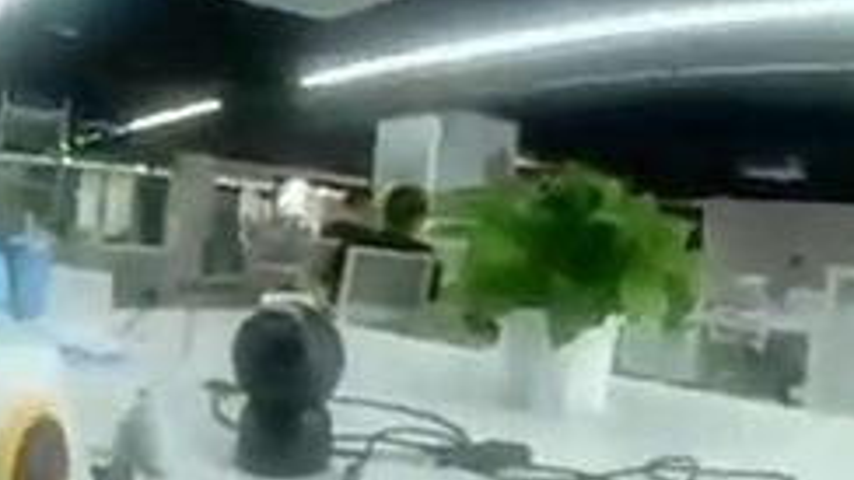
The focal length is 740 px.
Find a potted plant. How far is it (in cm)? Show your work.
Location: (575, 257)
Edges: (468, 314), (693, 261)
Apparent size = sqrt((693 - 468)**2 + (314 - 261)**2) = 231 px
True size ~ 28.3 cm
Distance = focal length * true size / apparent size = 740 * 28.3 / 231 = 90.7 cm
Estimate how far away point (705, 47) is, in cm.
397.7
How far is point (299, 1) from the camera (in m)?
3.89
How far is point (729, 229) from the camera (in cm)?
498.1
